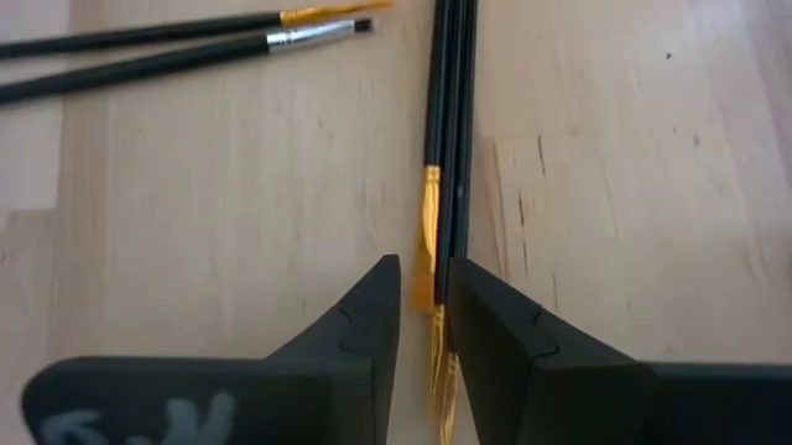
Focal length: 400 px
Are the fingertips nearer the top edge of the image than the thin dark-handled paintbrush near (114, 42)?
no
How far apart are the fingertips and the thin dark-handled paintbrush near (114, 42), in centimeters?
13.4 cm
